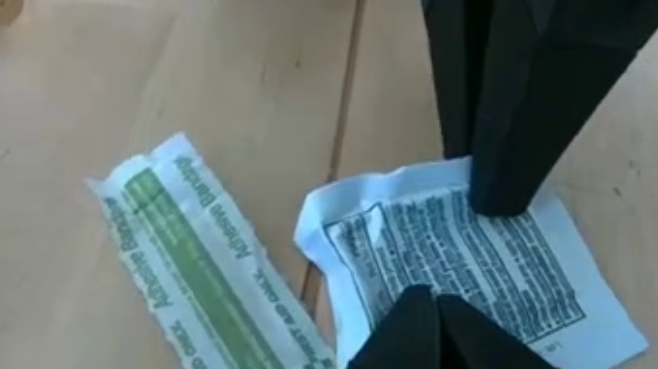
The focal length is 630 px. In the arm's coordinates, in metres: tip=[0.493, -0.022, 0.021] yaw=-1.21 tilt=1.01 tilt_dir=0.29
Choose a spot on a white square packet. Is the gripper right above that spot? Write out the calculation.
White square packet: pixel (480, 259)
Where the gripper would land: (438, 329)
Gap right in the picture: about 0.008 m
Gap up in the picture: about 0.013 m
Picture right, in the arm's axes = (cos(yaw), sin(yaw)) = (cos(-1.21), sin(-1.21)) = (0.353, -0.936)
Picture up, in the arm's axes = (-sin(yaw), cos(yaw)) = (0.936, 0.353)
Move = gap right * picture right + gap up * picture up = 0.008 * (0.353, -0.936) + 0.013 * (0.936, 0.353) = (0.015, -0.003) m
New position = tip + move = (0.493, -0.022) + (0.015, -0.003) = (0.508, -0.025) m
Length of the move = sqrt(0.015^2 + (-0.003)^2) = 0.015 m
Lined up (within 0.02 m)? 0.015 < 0.02, so yes
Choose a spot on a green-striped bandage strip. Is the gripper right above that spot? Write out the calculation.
Green-striped bandage strip: pixel (209, 306)
Where the gripper would land: (438, 329)
Gap right in the picture: about -0.041 m
Gap up in the picture: about 0.002 m
Picture right, in the arm's axes = (cos(yaw), sin(yaw)) = (cos(-1.21), sin(-1.21)) = (0.353, -0.936)
Picture up, in the arm's axes = (-sin(yaw), cos(yaw)) = (0.936, 0.353)
Move = gap right * picture right + gap up * picture up = -0.041 * (0.353, -0.936) + 0.002 * (0.936, 0.353) = (-0.013, 0.039) m
New position = tip + move = (0.493, -0.022) + (-0.013, 0.039) = (0.480, 0.017) m
Length of the move = sqrt((-0.013)^2 + 0.039^2) = 0.041 m
Lined up (within 0.02 m)? 0.041 >= 0.02, so no
